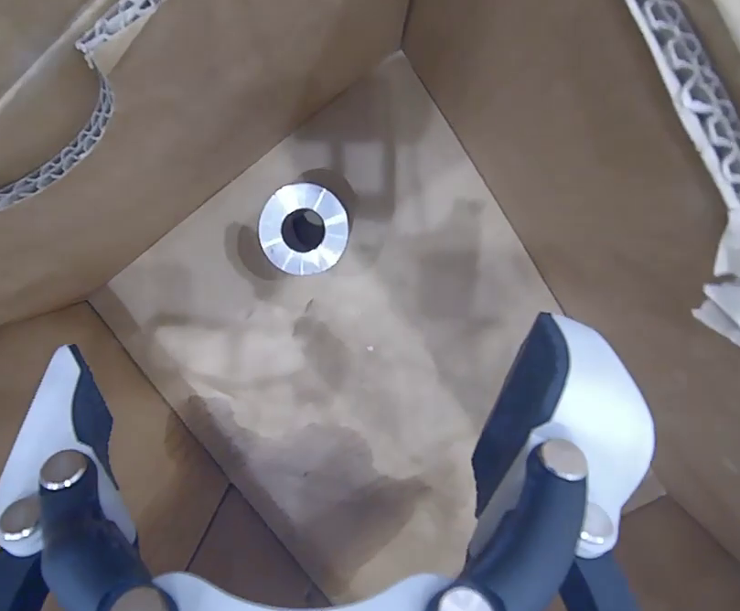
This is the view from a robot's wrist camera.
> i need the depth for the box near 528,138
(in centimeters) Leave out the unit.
15.6
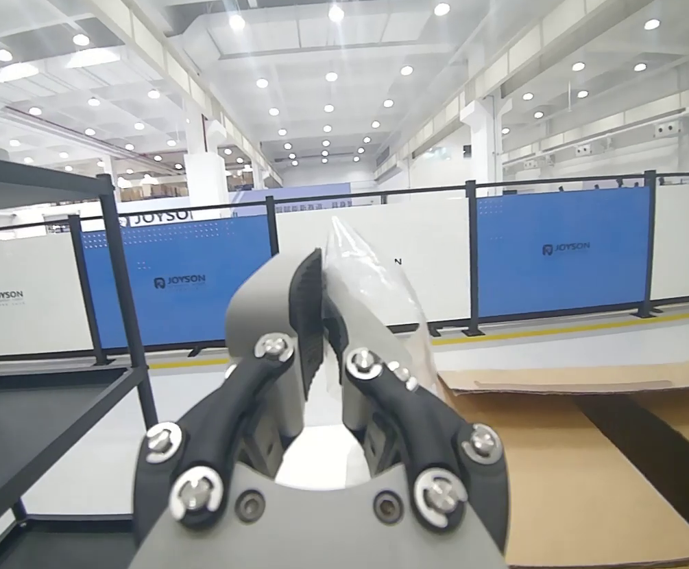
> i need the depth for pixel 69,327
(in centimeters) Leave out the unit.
233.1
